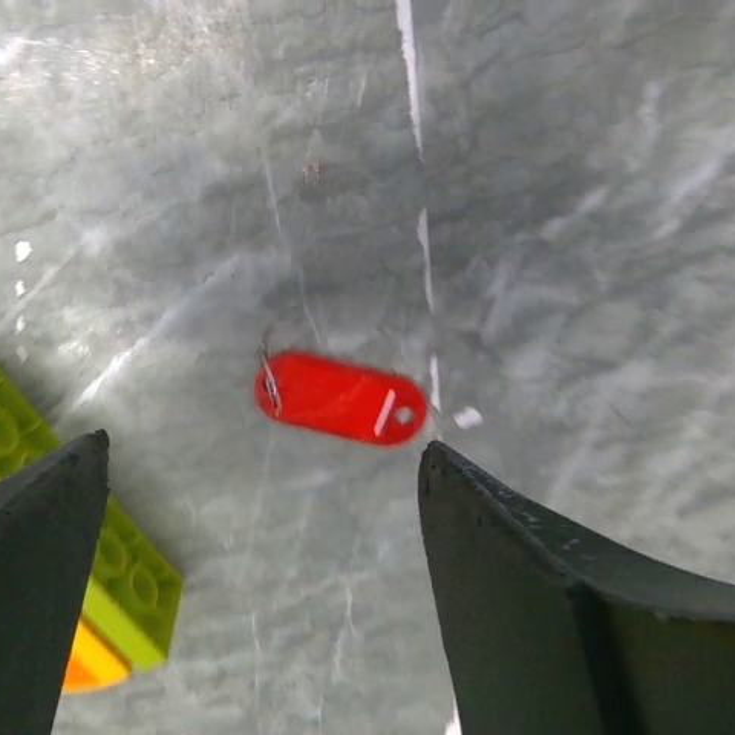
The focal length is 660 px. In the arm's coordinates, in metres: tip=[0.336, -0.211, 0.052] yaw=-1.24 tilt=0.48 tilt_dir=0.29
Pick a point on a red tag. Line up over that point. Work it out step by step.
Red tag: at (351, 401)
Where the gripper would land: (265, 383)
Error right in the image ~ 0.024 m
Error up in the image ~ -0.005 m
Image right, in the arm's axes = (cos(yaw), sin(yaw)) = (cos(-1.24), sin(-1.24)) = (0.325, -0.946)
Image up, in the arm's axes = (-sin(yaw), cos(yaw)) = (0.946, 0.325)
Move = error right * image right + error up * image up = 0.024 * (0.325, -0.946) + (-0.005) * (0.946, 0.325) = (0.003, -0.024) m
Goal = tip + move = (0.336, -0.211) + (0.003, -0.024) = (0.339, -0.235) m
Length of the move = sqrt(0.003**2 + (-0.024)**2) = 0.024 m
Lined up before moving (within 0.02 m)? 0.024 >= 0.02, so no
